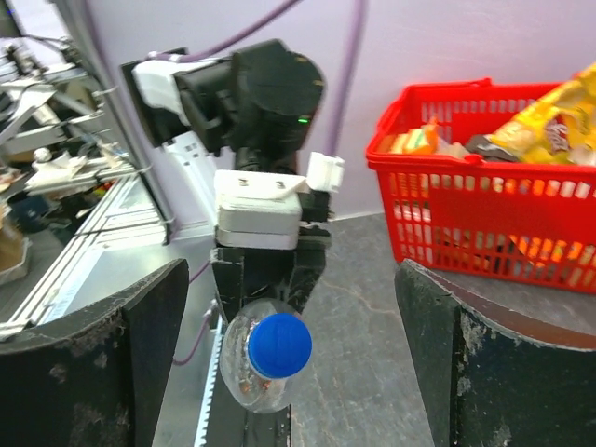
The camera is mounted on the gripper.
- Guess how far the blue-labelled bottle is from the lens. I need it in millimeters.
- Approximately 171 millimeters
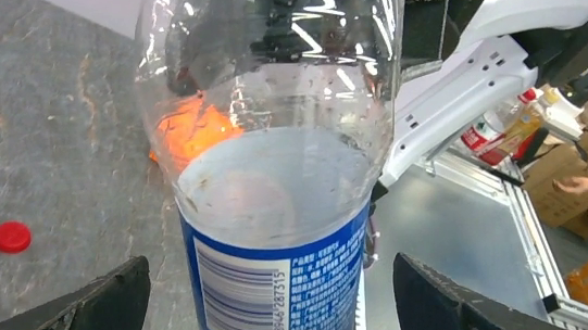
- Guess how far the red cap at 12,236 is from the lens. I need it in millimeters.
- Approximately 413 millimeters
